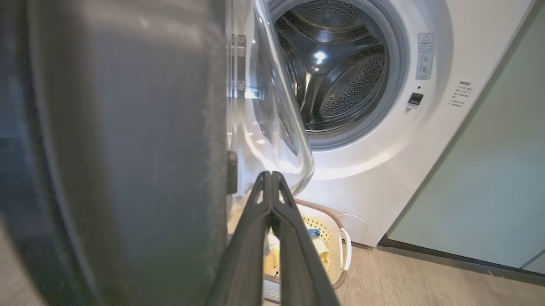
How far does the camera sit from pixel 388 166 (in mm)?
478

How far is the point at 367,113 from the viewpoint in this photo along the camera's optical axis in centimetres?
45.3

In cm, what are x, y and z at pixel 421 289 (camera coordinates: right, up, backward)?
(42.3, -39.8, -56.7)

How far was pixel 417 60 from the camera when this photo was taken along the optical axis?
372 mm

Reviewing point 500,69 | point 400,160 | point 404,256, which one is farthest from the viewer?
point 404,256

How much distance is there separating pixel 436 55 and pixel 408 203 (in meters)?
0.354

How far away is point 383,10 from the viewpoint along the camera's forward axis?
34.5 cm

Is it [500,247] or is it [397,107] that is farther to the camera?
[500,247]

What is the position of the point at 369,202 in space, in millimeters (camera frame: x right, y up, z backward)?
(257, -142, -546)

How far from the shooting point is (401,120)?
43.3 cm

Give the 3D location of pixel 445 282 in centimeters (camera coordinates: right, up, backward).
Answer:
(51.9, -40.1, -59.4)

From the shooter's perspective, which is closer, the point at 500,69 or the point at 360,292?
the point at 500,69

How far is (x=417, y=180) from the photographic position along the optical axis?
1.572 feet

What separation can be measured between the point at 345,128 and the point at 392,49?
0.594 feet

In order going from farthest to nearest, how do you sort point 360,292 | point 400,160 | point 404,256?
1. point 404,256
2. point 360,292
3. point 400,160

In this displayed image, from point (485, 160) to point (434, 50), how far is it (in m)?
0.263

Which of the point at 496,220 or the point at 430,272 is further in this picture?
the point at 430,272

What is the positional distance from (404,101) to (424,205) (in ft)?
0.918

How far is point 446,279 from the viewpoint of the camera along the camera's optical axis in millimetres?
603

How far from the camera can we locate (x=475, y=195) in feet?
1.526

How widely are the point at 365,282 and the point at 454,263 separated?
1.082 ft

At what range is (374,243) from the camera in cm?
62.5

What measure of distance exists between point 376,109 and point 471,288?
0.647 metres
